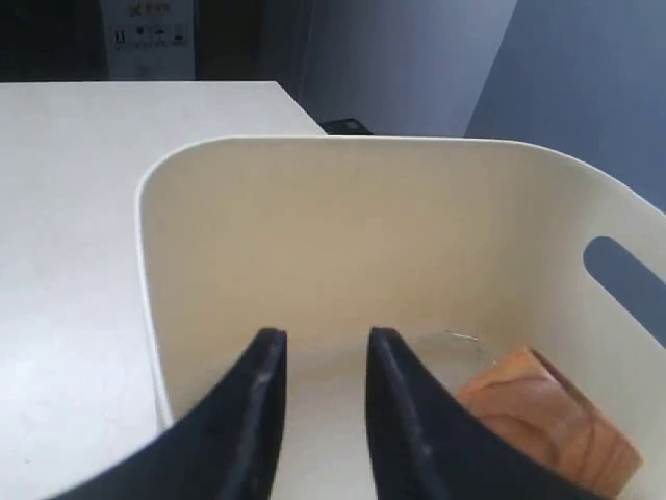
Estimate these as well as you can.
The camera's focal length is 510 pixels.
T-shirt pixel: can't see any T-shirt
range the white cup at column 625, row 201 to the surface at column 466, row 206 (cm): not in frame
